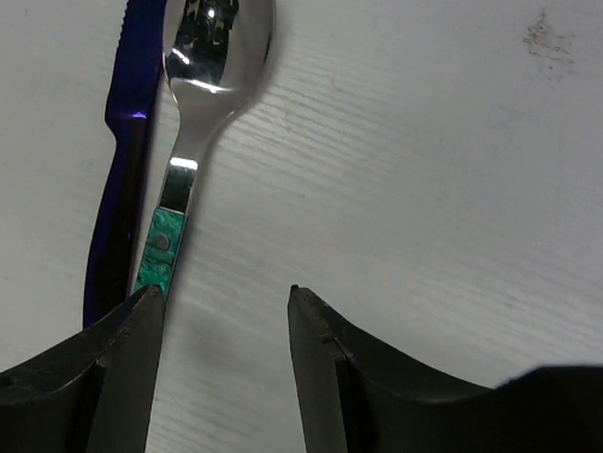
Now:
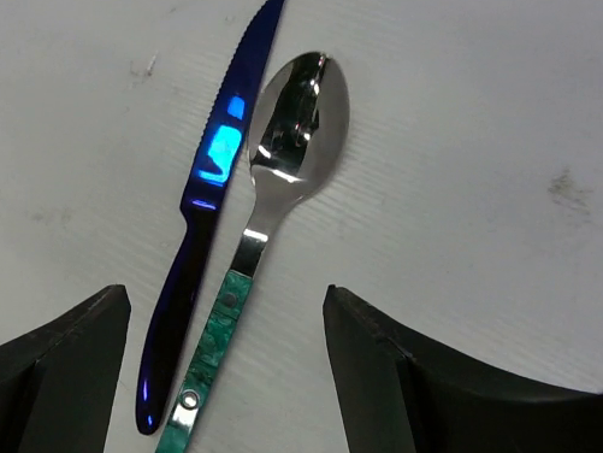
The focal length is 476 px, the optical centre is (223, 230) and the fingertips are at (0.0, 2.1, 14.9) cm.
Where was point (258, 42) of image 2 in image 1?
out of view
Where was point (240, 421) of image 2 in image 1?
[196, 354]
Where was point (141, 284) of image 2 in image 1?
[66, 215]
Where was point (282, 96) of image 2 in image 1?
out of view
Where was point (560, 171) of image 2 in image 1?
[536, 16]
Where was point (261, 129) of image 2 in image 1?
[175, 26]
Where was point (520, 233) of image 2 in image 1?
[494, 96]
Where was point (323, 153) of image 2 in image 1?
[250, 50]
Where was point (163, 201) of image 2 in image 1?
[81, 114]
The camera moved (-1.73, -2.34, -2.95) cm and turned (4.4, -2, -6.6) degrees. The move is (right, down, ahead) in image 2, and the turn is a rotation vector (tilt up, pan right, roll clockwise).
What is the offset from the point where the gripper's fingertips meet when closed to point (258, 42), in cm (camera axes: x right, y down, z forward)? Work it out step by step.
Match in image 1: out of view, so can't triangulate
Depth ≈ 22.0 cm
Right of the camera = (x − centre x) × depth / focal length = (258 − 223) × 22.0 / 476 = 1.6 cm
Down from the camera = (y − centre y) × depth / focal length = (42 − 230) × 22.0 / 476 = -8.7 cm
From the fingertips = (right, down, depth) − fingertips = (1.6, -8.7, 22.0) − (0.0, 2.1, 14.9) = (1.6, -10.8, 7.1) cm
Between the fingers? no
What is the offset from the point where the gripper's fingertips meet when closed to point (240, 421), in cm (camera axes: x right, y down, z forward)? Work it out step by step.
Match in image 1: (196, 354)
Lens distortion: small
Corrected for the turn = (196, 354) rotated by (-4.4, 2, 6.6) degrees = (196, 390)
Parallax in x = 196 − 240 = -44 px
Pixels from centre = 196 − 223 = -27 px
Depth = (focal length × move right − pixels from centre × move ahead) / parallax = (476 × (-1.73) − (-27) × (-2.95)) / (-44) = (-823.48 − 79.65) / (-44) = -903.13 / (-44) = 20.5 cm
Right of the camera = (x − centre x) × depth / focal length = (240 − 223) × 20.5 / 476 = 0.7 cm
Down from the camera = (y − centre y) × depth / focal length = (421 − 230) × 20.5 / 476 = 8.2 cm
From the fingertips = (right, down, depth) − fingertips = (0.7, 8.2, 20.5) − (0.0, 2.1, 14.9) = (0.7, 6.1, 5.6) cm
Between the fingers? no
